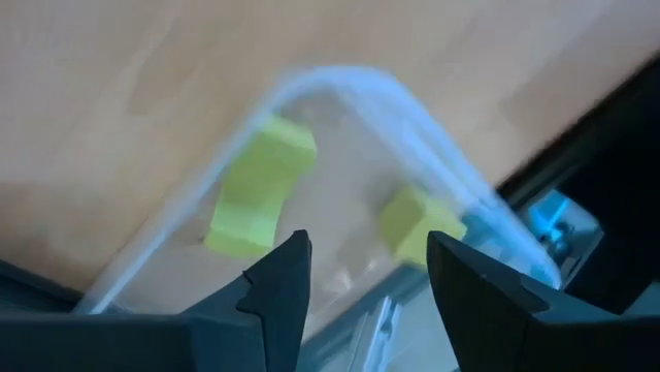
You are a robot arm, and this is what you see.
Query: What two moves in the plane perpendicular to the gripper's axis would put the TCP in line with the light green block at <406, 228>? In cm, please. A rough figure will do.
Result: right 3 cm and down 3 cm
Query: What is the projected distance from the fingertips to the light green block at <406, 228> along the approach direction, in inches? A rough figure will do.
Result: 3 in
